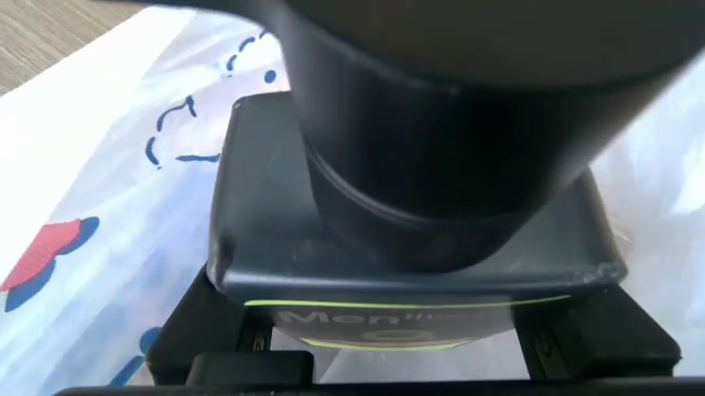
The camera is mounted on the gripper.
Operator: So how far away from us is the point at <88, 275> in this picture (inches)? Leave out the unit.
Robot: 4.8
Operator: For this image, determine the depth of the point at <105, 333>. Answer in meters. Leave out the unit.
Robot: 0.124
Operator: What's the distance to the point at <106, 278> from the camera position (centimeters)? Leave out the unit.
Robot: 12.4
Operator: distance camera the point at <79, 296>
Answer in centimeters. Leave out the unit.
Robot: 12.0
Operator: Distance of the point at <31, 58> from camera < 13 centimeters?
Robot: no
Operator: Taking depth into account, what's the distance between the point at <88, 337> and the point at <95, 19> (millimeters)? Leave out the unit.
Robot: 186
